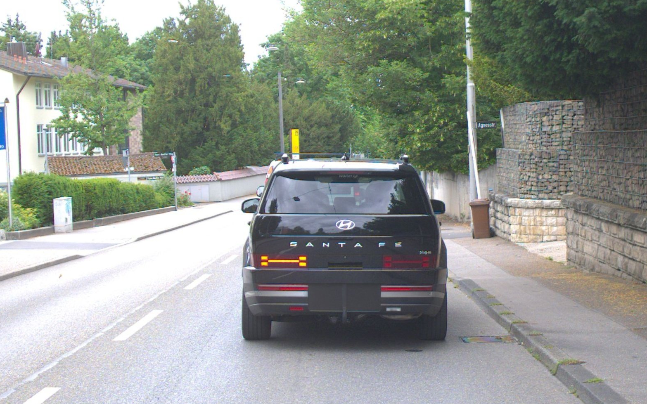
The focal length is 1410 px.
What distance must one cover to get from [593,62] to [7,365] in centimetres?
797

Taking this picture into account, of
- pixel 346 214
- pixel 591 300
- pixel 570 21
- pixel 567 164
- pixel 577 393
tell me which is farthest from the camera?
pixel 567 164

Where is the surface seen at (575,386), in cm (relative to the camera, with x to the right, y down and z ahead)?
(184, 134, 1033)

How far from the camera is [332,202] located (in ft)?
46.0

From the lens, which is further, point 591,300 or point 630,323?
point 591,300

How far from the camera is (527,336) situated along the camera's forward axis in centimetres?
1325

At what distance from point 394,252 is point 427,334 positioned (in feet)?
2.79

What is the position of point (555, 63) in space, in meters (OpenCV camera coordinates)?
(2.78, -1.65, 16.97)

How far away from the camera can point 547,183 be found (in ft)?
96.1

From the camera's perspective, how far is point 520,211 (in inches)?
1209

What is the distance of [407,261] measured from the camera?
12020mm

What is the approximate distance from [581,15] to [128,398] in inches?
262

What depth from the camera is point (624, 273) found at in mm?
19125

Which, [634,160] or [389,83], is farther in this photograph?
[389,83]

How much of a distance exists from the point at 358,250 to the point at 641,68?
6152 millimetres

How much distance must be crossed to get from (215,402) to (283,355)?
2691mm

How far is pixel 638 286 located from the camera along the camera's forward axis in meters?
17.4

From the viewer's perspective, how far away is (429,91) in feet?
157

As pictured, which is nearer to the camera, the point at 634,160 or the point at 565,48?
the point at 565,48

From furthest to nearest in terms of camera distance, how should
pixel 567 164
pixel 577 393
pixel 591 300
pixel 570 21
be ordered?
1. pixel 567 164
2. pixel 591 300
3. pixel 570 21
4. pixel 577 393

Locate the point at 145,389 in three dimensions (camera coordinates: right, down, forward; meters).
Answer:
(-1.28, 1.33, 10.16)

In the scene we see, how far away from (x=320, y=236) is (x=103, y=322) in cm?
391

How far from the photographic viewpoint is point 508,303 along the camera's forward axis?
16213 millimetres
